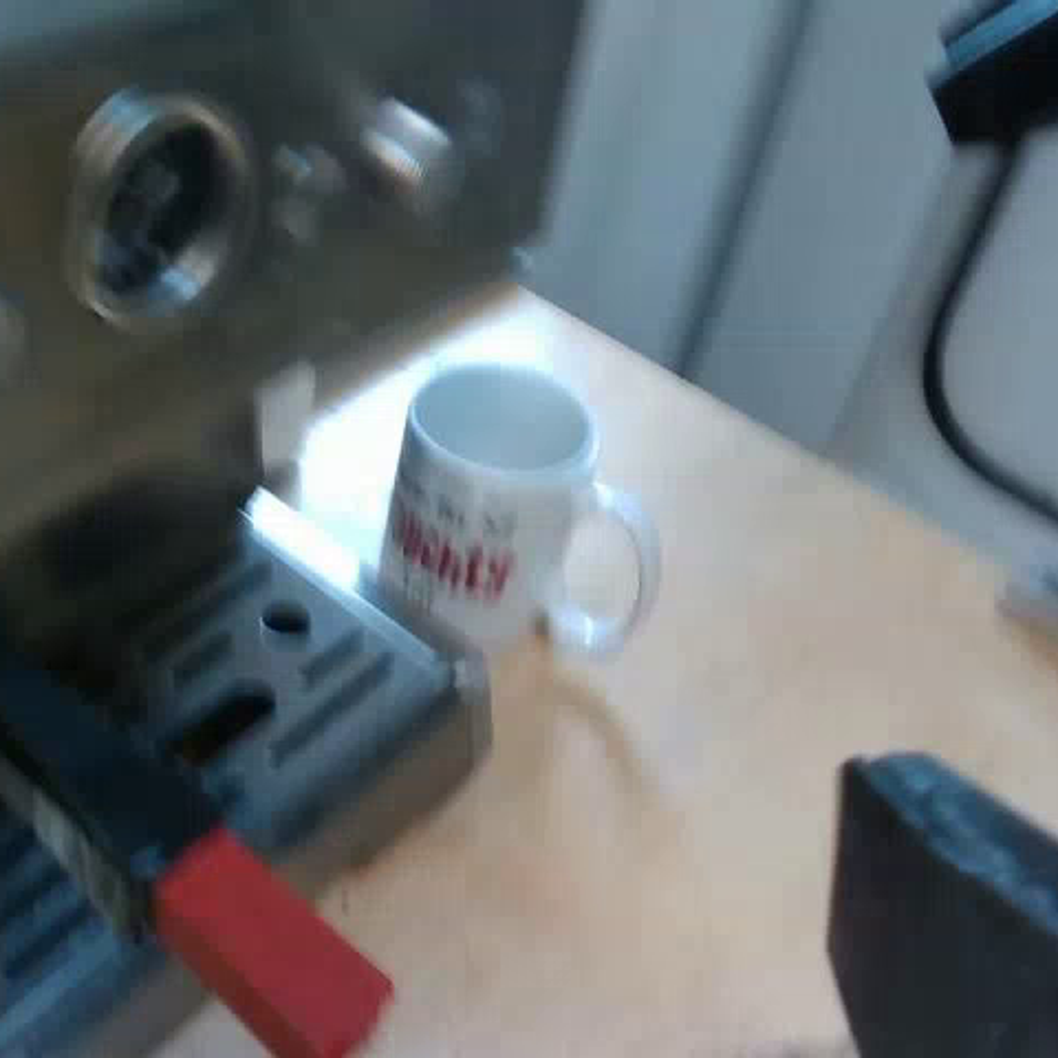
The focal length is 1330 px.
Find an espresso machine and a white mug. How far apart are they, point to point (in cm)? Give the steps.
Espresso machine: at (9, 263), depth ~ 23.6 cm
White mug: at (494, 490), depth ~ 51.7 cm
Difference across the image ~ 11.3 cm
Depth difference = 51.7 - 23.6 = 28.1 cm
Distance = sqrt(difference across the image**2 + depth difference**2) = sqrt(11.3**2 + 28.1**2) = 30.3 cm
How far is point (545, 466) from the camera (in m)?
0.586
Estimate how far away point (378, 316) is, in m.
0.336
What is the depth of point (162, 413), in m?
0.290
